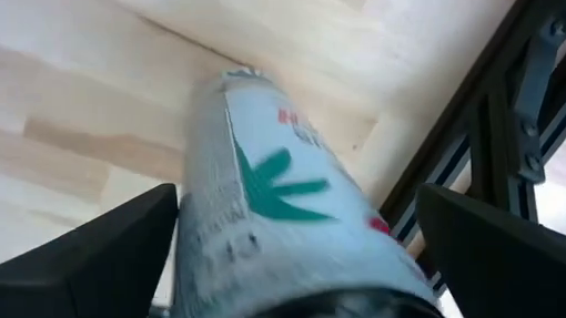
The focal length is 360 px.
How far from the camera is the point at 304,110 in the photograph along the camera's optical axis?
212 mm

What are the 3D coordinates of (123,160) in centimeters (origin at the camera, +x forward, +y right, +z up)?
(20.5, -9.2, -0.1)

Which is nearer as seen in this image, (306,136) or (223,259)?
(223,259)

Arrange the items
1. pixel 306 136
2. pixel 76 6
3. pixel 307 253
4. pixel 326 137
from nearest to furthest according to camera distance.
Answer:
pixel 307 253, pixel 306 136, pixel 76 6, pixel 326 137

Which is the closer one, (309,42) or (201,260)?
(201,260)

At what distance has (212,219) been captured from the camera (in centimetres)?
8.5

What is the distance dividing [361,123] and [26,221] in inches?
8.26

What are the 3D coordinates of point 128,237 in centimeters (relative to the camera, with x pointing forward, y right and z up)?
(7.8, -3.3, -1.7)

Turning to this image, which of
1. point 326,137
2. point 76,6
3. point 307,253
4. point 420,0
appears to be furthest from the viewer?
point 326,137

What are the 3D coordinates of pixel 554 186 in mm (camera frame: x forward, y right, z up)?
(272, 199, -20)

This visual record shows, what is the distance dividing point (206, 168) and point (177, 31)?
10.4 centimetres

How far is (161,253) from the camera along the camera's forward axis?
9.6cm

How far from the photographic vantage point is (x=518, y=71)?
7.57 inches

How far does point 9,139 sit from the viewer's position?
0.19 m

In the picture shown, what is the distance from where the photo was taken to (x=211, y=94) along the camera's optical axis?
0.17m

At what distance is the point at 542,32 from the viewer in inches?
7.36

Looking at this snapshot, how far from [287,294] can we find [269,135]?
57 millimetres

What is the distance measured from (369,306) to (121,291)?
0.05 m

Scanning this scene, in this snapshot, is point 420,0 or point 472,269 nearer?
point 472,269

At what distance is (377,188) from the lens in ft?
0.82

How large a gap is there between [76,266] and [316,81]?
0.17 metres

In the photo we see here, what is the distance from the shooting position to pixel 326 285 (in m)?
0.07

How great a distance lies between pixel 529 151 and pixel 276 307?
17.2 cm
